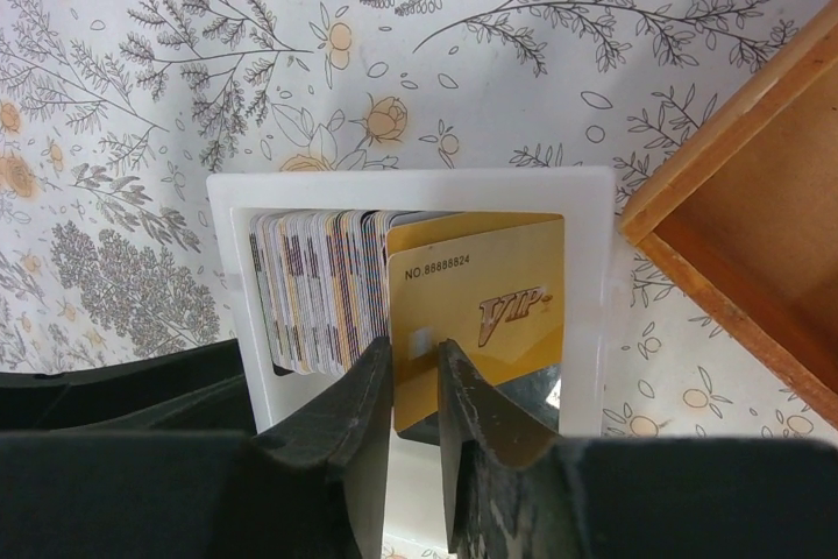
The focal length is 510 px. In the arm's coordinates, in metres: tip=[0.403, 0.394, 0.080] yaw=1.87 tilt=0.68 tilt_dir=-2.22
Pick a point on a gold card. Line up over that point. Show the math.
Gold card: at (476, 285)
Where the gripper would land: (415, 347)
Error right in the picture ≈ 0.018 m
Error up in the picture ≈ 0.020 m
Picture right, in the arm's axes = (cos(yaw), sin(yaw)) = (cos(1.87), sin(1.87)) = (-0.295, 0.956)
Picture up, in the arm's axes = (-sin(yaw), cos(yaw)) = (-0.956, -0.295)
Move = error right × picture right + error up × picture up = 0.018 × (-0.295, 0.956) + 0.020 × (-0.956, -0.295) = (-0.024, 0.011) m
New position = tip + move = (0.403, 0.394) + (-0.024, 0.011) = (0.379, 0.405) m
Length of the move = √((-0.024)² + 0.011²) = 0.026 m
Lined up to begin with (within 0.02 m)? 0.026 ≥ 0.02, so no
